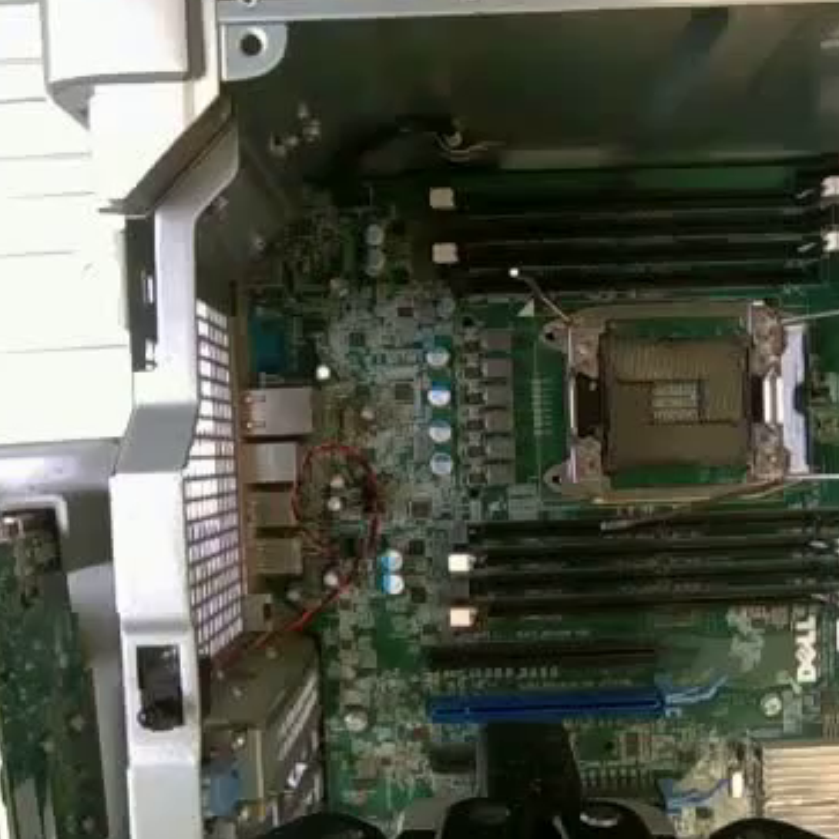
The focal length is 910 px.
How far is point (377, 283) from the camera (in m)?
0.356
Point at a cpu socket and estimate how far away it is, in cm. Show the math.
Position in the image: (678, 391)
Endpoints: (568, 403), (792, 399)
Size in pixels = sqrt((792 - 568)^2 + (403 - 399)^2) = 224 px
True size: about 8.6 cm
Distance = focal length * true size / size in pixels = 910 * 8.6 / 224 = 34.9 cm
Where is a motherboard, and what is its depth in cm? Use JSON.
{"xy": [597, 435], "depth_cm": 35.4}
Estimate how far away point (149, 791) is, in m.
0.208
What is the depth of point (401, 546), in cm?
36.0
